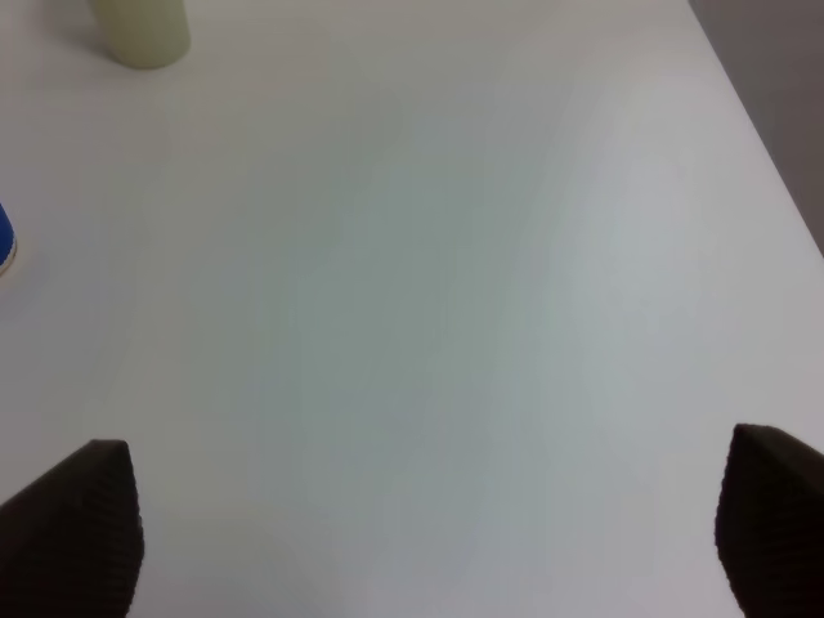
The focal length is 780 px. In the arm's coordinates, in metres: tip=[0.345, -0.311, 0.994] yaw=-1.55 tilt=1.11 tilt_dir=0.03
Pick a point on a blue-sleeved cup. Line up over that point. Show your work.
Blue-sleeved cup: pixel (7, 234)
Going straight down, the gripper lands: below the picture
Gap right in the picture ≈ -0.200 m
Gap up in the picture ≈ 0.237 m
Picture right, in the arm's axes = (cos(yaw), sin(yaw)) = (cos(-1.55), sin(-1.55)) = (0.021, -1.000)
Picture up, in the arm's axes = (-sin(yaw), cos(yaw)) = (1.000, 0.021)
Move = gap right × picture right + gap up × picture up = -0.200 × (0.021, -1.000) + 0.237 × (1.000, 0.021) = (0.233, 0.205) m
Target = tip + move = (0.345, -0.311) + (0.233, 0.205) = (0.578, -0.106) m
Length of the move = √(0.233² + 0.205²) = 0.310 m
Lined up before moving (within 0.02 m)? 0.310 ≥ 0.02, so no
